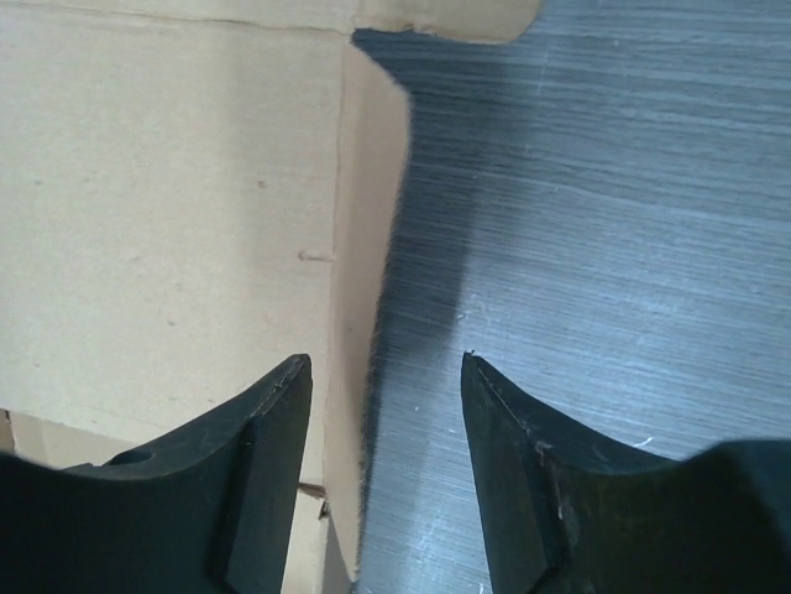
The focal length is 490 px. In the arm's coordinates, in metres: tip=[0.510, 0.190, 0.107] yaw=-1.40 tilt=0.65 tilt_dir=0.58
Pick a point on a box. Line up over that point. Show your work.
Box: pixel (204, 154)
Going straight down, the gripper lands at: (438, 290)
Offset right in the picture ~ -0.107 m
Offset up in the picture ~ 0.062 m
Picture right, in the arm's axes = (cos(yaw), sin(yaw)) = (cos(-1.40), sin(-1.40)) = (0.170, -0.985)
Picture up, in the arm's axes = (-sin(yaw), cos(yaw)) = (0.985, 0.170)
Move = offset right * picture right + offset up * picture up = -0.107 * (0.170, -0.985) + 0.062 * (0.985, 0.170) = (0.043, 0.116) m
New position = tip + move = (0.510, 0.190) + (0.043, 0.116) = (0.553, 0.306) m
Distance to move = sqrt(0.043**2 + 0.116**2) = 0.124 m
Lined up already (within 0.02 m)? 0.124 >= 0.02, so no
